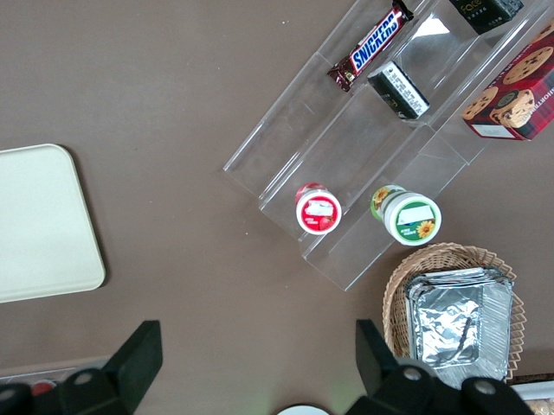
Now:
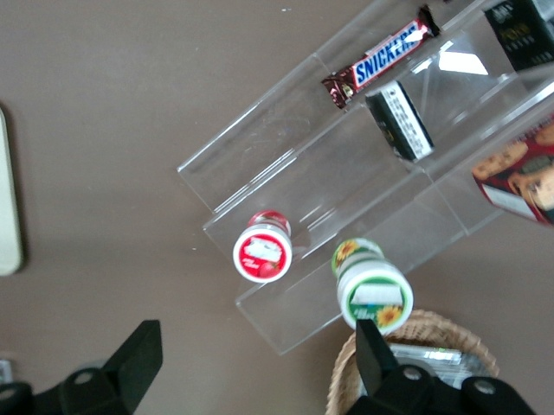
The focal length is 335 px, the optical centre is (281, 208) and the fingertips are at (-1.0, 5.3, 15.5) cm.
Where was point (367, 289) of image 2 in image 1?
[407, 212]
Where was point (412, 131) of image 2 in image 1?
[411, 96]
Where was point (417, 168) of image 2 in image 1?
[420, 123]
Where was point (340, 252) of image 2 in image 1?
[376, 197]
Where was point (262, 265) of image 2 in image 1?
[321, 220]
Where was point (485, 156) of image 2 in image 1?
[469, 103]
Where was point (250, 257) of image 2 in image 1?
[310, 216]
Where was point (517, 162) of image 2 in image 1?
[492, 101]
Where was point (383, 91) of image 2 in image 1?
[383, 70]
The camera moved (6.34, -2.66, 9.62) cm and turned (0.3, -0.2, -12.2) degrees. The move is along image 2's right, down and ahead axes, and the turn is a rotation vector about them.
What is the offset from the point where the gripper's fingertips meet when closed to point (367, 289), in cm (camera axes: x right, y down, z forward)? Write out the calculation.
In image 1: (407, 212)
Lens distortion: small
Without the rotation = (407, 212) rotated by (-0.3, 0.2, 12.2) degrees = (404, 240)
Shift in y = 240 - 289 = -49 px
Pixels from centre = 240 - 208 = 32 px
Depth = (focal length * move down - pixels from centre * move ahead) / shift = (335 * (-2.66) - 32 * 9.62) / (-49) = (-891.1 - 307.84) / (-49) = -1198.94 / (-49) = 24.5 cm
Right of the camera = (x - centre x) * depth / focal length = (367 - 281) * 24.5 / 335 = 6.3 cm
Down from the camera = (y - centre y) * depth / focal length = (289 - 208) * 24.5 / 335 = 5.9 cm
Offset = (right, down, depth) - fingertips = (6.3, 5.9, 24.5) - (-1.0, 5.3, 15.5) = (7.3, 0.6, 9.0) cm
Between the fingers? no
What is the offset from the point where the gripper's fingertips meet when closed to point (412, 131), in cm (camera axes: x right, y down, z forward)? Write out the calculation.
In image 1: (411, 96)
Lens distortion: small
Without the rotation = (411, 96) rotated by (-0.3, 0.2, 12.2) degrees = (433, 128)
Shift in x = 433 - 412 = 21 px
Pixels from centre = 433 - 281 = 152 px
Depth = (focal length * move right - pixels from centre * move ahead) / shift = (335 * 6.34 - 152 * 9.62) / 21 = (2123.9 - 1462.24) / 21 = 661.66 / 21 = 31.5 cm
Right of the camera = (x - centre x) * depth / focal length = (412 - 281) * 31.5 / 335 = 12.3 cm
Down from the camera = (y - centre y) * depth / focal length = (131 - 208) * 31.5 / 335 = -7.2 cm
Offset = (right, down, depth) - fingertips = (12.3, -7.2, 31.5) - (-1.0, 5.3, 15.5) = (13.3, -12.5, 16.0) cm
Between the fingers? no
